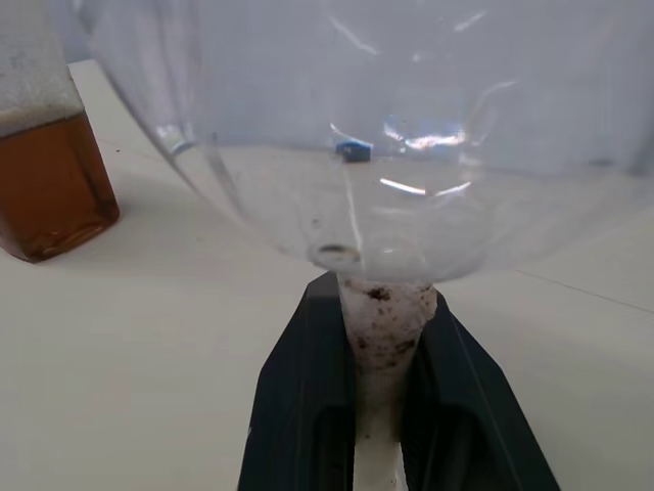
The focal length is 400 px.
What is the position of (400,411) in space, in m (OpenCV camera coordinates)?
(0.013, 0.028, 0.069)

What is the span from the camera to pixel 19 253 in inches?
7.90

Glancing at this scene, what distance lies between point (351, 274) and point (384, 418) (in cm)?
2.7

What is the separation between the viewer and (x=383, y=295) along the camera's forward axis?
60mm

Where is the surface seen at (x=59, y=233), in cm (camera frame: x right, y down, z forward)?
(-13.5, -0.6, 20.7)

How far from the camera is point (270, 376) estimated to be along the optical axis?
0.060m

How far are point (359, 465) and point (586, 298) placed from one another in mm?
148

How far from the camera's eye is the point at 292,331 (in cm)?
6.7

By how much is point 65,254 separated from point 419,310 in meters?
0.221

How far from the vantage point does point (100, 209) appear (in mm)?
218

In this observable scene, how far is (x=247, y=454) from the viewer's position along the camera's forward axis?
5.3 centimetres

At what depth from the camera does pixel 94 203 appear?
213 mm

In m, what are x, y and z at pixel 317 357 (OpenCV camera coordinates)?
(-0.001, 0.017, 0.061)

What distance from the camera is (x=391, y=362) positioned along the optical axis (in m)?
0.064

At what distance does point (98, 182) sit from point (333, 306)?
19.0 cm

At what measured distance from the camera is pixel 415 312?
62 mm
